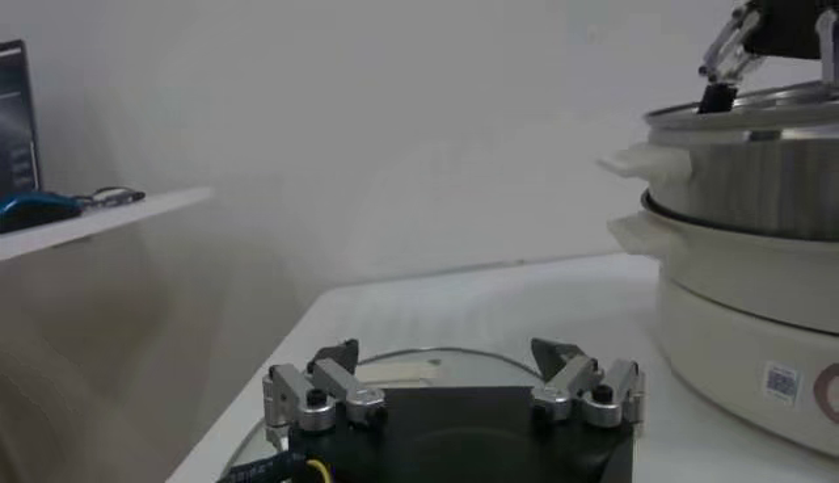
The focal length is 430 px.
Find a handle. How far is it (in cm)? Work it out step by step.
Position in the image: (653, 163)
Edges: (607, 156), (691, 169)
Span in pixels = √((691 − 607)² + (169 − 156)²) = 85 px
True span ≈ 6.4 cm
Depth = focal length × true span ÷ span in pixels = 430 × 6.4 ÷ 85 = 32.4 cm
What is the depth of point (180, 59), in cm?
66.7
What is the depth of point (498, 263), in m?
0.707
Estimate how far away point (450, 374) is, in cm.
42.4
